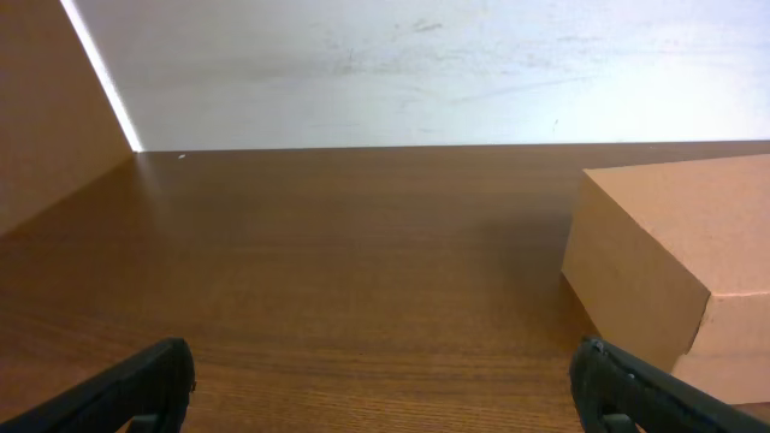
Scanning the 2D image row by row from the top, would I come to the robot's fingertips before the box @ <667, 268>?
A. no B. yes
A. no
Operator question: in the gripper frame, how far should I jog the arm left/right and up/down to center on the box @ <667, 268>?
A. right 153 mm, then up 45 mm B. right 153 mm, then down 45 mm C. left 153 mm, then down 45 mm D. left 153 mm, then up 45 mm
B. right 153 mm, then down 45 mm
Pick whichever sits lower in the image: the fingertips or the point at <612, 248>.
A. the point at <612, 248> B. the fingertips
B. the fingertips
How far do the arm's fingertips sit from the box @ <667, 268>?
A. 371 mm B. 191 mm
B. 191 mm
